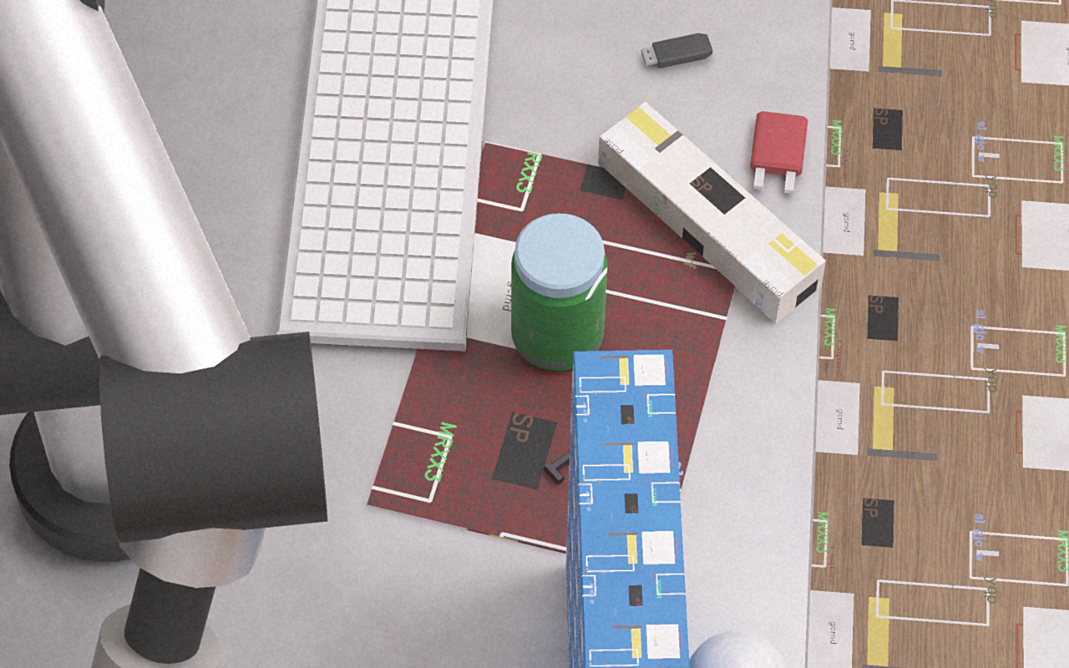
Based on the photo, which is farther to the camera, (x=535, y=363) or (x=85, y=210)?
(x=535, y=363)

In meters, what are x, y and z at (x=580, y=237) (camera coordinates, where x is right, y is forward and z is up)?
(0.030, 1.909, 0.064)

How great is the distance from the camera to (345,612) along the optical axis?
6.213 ft

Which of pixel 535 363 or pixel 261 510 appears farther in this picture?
pixel 535 363

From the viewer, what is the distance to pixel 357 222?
6.643 ft

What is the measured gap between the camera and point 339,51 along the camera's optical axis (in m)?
2.100

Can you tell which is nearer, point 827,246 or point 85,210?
point 85,210

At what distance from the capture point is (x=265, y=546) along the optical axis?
1918 millimetres

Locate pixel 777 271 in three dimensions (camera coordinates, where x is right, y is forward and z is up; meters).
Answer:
(0.167, 1.987, 0.043)

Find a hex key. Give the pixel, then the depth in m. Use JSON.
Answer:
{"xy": [556, 468], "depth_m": 1.939}

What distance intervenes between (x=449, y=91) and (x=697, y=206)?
207mm

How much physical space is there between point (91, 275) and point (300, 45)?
682mm

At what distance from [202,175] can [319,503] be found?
2.102 ft

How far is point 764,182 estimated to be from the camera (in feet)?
6.783

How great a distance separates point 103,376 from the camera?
4.800ft

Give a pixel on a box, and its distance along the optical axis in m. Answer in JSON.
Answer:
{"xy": [711, 212], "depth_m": 2.011}

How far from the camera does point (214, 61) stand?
6.950 ft

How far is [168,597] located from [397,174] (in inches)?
22.96

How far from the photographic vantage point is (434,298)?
199.4 centimetres
